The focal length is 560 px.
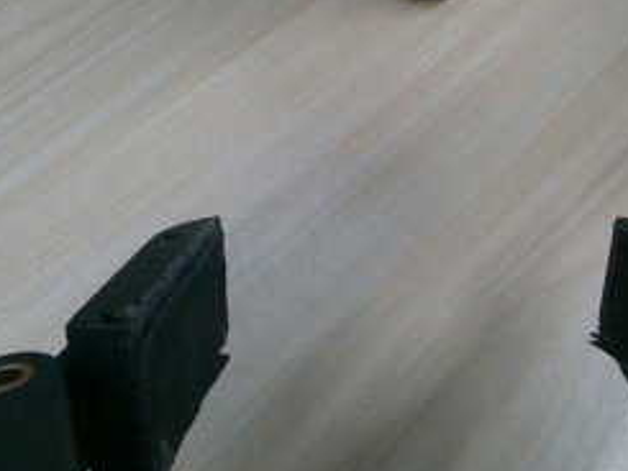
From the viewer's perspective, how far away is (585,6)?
17.2 cm

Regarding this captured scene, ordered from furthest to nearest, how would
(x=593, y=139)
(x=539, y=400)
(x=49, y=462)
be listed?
(x=593, y=139)
(x=539, y=400)
(x=49, y=462)

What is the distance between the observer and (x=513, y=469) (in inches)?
4.79

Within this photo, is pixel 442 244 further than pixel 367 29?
No

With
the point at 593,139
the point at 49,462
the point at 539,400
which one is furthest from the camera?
the point at 593,139

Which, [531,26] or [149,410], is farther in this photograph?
[531,26]

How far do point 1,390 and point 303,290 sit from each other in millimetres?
81

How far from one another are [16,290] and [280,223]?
6.7cm

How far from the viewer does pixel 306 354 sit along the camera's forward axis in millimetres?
134

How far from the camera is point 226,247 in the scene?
5.76 inches

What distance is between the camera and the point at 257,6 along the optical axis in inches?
7.01

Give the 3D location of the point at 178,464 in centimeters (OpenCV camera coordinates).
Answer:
(-2.9, 5.0, 12.7)

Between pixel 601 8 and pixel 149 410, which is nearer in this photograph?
pixel 149 410

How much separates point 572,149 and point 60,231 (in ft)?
0.463

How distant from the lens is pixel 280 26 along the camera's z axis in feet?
0.572

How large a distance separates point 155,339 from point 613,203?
0.416 feet

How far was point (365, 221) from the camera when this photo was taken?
5.79 inches

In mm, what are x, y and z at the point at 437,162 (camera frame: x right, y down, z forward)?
(35, -20, 153)

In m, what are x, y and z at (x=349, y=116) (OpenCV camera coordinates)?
(0.011, -0.035, 0.160)

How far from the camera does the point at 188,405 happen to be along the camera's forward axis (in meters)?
0.085

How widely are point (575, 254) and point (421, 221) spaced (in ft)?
0.135

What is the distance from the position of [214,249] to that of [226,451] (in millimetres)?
56

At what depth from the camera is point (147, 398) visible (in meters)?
0.071
